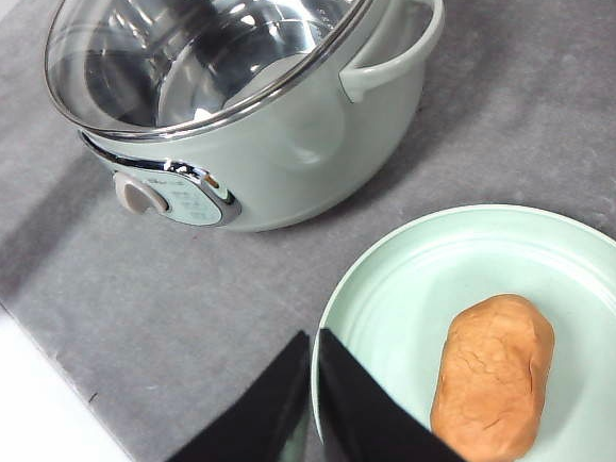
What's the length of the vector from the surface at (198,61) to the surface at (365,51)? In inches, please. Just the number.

8.5

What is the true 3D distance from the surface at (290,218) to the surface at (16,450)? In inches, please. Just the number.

10.8

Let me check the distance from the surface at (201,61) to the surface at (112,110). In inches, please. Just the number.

4.8

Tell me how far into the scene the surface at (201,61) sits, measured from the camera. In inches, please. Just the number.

16.7

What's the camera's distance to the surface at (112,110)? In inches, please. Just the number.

12.9

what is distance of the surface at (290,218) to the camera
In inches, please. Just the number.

13.0

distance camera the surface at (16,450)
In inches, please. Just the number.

14.4

